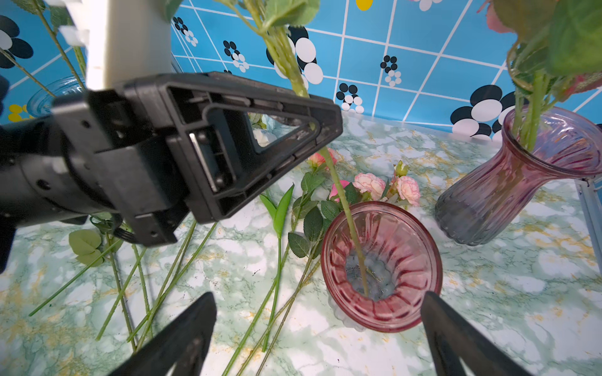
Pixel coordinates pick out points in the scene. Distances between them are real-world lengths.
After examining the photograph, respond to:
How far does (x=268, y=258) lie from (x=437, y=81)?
0.52 meters

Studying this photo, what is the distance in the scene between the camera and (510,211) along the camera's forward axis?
29.5 cm

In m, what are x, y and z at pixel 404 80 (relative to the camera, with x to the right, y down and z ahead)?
(0.220, -0.233, 0.505)

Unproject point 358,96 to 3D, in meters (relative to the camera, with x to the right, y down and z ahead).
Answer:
(0.128, -0.226, 0.583)

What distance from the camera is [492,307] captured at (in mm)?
335

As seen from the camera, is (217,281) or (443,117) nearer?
(217,281)

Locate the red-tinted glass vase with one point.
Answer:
(382, 266)

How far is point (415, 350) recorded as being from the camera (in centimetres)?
31.3

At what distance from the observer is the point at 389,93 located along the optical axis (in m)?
0.55

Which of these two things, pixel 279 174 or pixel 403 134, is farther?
pixel 403 134

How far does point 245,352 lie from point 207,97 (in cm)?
36.2

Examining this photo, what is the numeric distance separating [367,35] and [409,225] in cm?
43.5

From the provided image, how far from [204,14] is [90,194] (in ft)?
2.10

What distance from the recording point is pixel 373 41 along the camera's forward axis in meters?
0.47

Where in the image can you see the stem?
(340, 190)

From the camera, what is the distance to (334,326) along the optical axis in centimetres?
33.3

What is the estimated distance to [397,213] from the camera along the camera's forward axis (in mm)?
199

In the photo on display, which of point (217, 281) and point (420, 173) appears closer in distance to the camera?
point (217, 281)

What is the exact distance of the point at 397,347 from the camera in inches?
12.42
